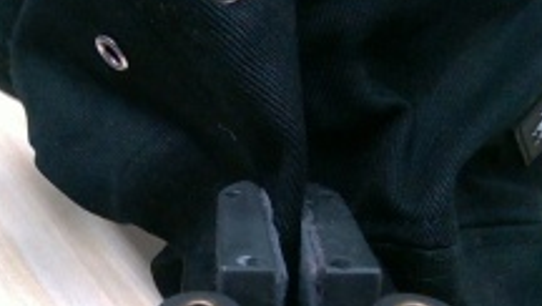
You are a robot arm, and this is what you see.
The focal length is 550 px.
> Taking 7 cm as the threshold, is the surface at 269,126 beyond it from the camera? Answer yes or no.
Yes.
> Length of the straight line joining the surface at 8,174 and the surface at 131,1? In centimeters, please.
23.4 cm.
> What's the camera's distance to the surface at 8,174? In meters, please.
0.288 m.
